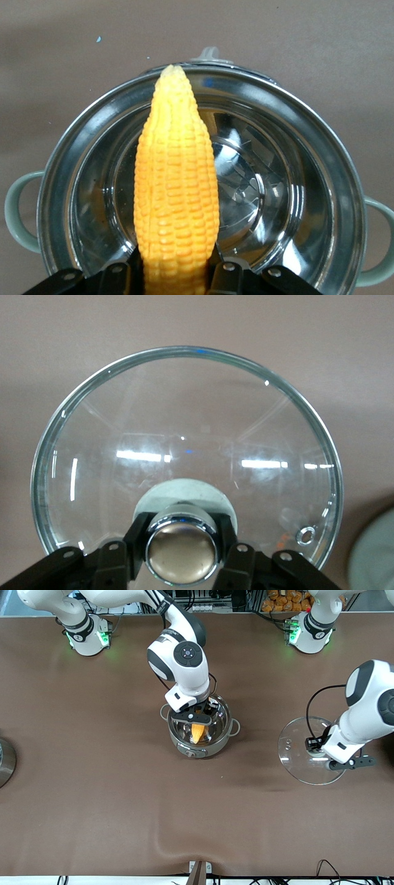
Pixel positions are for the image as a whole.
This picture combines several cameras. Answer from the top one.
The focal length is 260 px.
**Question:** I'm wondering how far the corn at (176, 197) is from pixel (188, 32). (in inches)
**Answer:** Approx. 9.5 inches

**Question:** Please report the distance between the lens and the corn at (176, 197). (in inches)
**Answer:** Approx. 4.5 inches

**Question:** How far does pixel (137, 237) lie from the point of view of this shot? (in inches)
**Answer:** Approx. 4.7 inches

